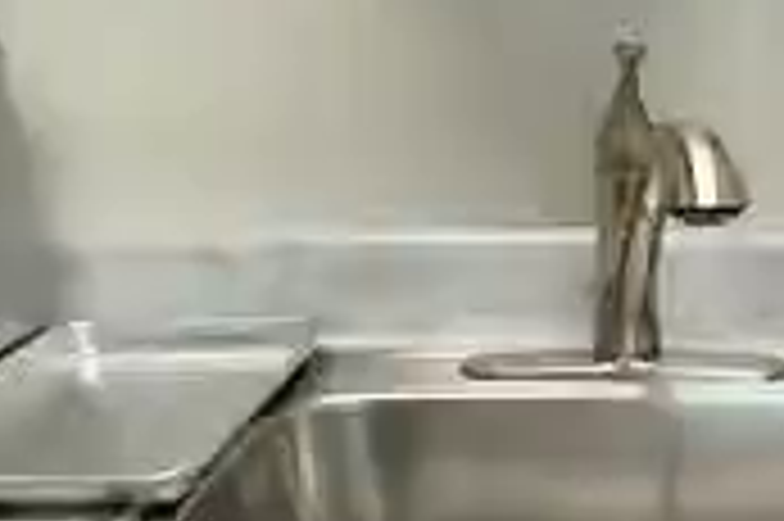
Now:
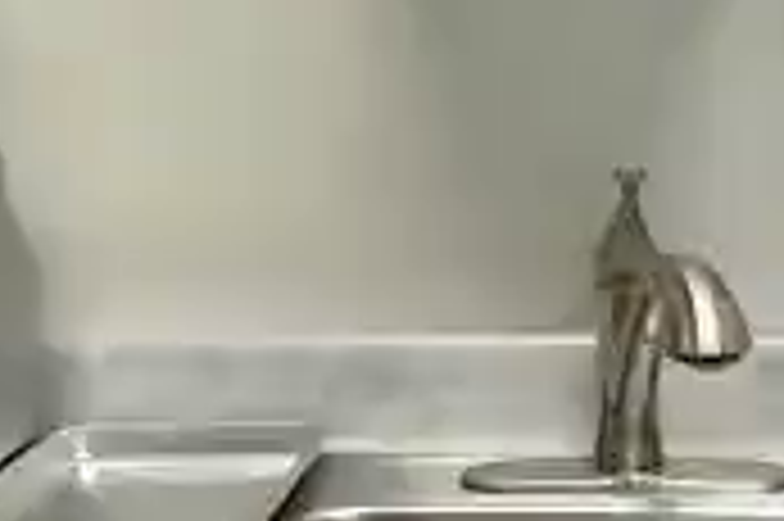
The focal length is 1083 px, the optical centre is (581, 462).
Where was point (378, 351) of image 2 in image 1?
[378, 245]
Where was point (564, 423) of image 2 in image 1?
[563, 315]
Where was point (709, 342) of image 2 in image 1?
[707, 195]
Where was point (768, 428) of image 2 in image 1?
[766, 322]
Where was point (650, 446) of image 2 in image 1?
[648, 333]
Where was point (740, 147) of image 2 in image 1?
[740, 35]
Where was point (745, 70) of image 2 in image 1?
out of view
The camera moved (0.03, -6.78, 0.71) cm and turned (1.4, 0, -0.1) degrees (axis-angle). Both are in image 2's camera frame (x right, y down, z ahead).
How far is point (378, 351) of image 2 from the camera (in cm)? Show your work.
Match in image 1: (378, 245)
Lens distortion: small
Corrected for the turn = (378, 245) rotated by (-1.4, 0, 0.1) degrees = (379, 272)
Disparity in y = 272 - 351 = -79 px
Pixels from centre = 272 - 462 = -190 px
Depth = (focal length * move down - pixels from centre * move ahead) / disparity = (1083 * (-6.78) - (-190) * 0.71) / (-79) = (-7342.74 - (-134.9)) / (-79) = -7207.84 / (-79) = 91.2 cm
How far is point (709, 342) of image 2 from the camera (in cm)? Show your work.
Match in image 1: (707, 195)
Lens distortion: small
Corrected for the turn = (707, 195) rotated by (-1.4, 0, 0.1) degrees = (707, 223)
Disparity in y = 223 - 342 = -119 px
Pixels from centre = 223 - 462 = -239 px
Depth = (focal length * move down - pixels from centre * move ahead) / disparity = (1083 * (-6.78) - (-239) * 0.71) / (-119) = (-7342.74 - (-169.69)) / (-119) = -7173.05 / (-119) = 60.3 cm
